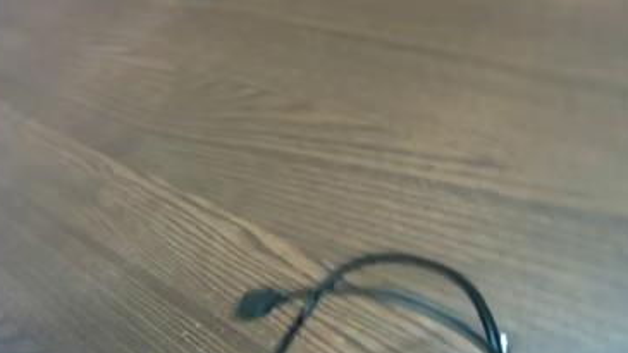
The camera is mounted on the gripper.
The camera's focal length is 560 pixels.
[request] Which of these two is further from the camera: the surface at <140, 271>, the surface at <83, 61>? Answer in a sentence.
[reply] The surface at <83, 61> is deeper.
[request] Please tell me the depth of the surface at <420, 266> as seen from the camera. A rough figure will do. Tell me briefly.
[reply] About 364 mm from the camera.
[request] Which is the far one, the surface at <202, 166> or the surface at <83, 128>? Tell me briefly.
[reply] The surface at <83, 128>.
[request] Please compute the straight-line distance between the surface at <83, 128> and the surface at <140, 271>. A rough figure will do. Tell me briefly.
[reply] Somewhere around 224 mm.
